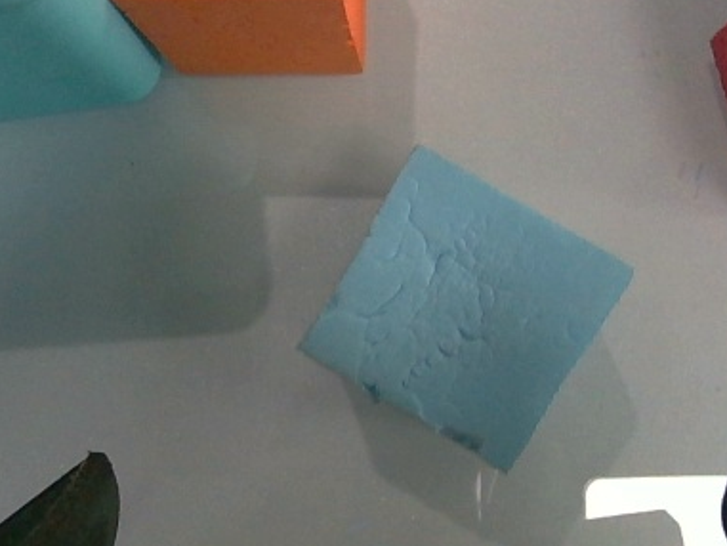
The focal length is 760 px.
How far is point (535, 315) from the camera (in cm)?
18.1
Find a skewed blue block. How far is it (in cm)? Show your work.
Pixel: (468, 315)
Endpoints: (360, 248), (569, 371)
Apparent size = √((569 - 360)² + (371 - 248)²) = 243 px
Real size ≈ 5.8 cm
Distance from the camera = focal length × real size / apparent size = 760 × 5.8 / 243 = 18.1 cm
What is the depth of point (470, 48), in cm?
24.9
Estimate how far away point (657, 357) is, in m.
0.24
